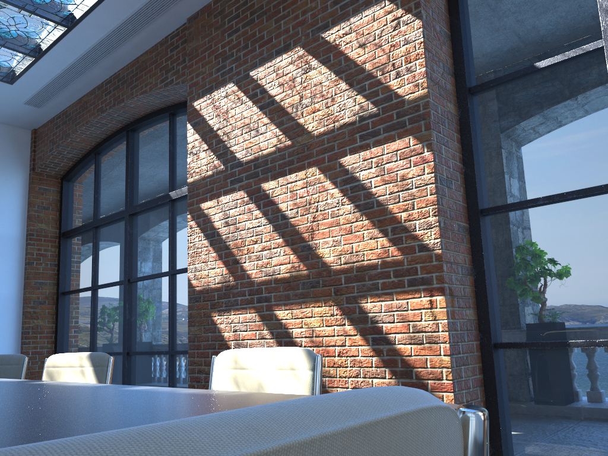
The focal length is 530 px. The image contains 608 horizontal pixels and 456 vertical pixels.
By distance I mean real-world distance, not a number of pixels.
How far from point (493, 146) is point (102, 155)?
533 centimetres

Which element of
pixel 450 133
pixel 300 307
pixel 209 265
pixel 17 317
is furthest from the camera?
pixel 17 317

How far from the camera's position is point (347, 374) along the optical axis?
11.0 ft

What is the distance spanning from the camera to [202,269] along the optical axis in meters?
4.48

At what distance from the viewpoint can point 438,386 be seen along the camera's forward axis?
115 inches

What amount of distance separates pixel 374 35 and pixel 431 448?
140 inches

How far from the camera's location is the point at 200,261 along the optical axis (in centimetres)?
451

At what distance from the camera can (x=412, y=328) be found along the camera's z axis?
10.1ft

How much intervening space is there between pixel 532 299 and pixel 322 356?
191 cm

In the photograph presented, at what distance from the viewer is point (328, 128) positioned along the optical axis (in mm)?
3669

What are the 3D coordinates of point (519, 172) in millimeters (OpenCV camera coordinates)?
(1323, -469, 3224)

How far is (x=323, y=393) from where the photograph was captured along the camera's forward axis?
347 cm

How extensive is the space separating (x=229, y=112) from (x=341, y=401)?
14.5 feet

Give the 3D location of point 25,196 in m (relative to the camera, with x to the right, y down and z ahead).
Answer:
(-3.84, -0.72, 7.27)

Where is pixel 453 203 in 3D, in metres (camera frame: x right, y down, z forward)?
(0.91, -0.27, 3.21)

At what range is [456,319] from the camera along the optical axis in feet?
9.92

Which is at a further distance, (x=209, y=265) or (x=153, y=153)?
(x=153, y=153)

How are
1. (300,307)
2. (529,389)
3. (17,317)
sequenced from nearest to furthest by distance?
(529,389), (300,307), (17,317)

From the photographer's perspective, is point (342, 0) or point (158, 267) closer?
point (342, 0)

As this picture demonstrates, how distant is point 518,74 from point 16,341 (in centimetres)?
669

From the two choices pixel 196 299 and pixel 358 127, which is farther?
pixel 196 299

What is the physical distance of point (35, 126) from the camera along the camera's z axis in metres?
7.32

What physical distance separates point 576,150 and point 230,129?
2617 mm
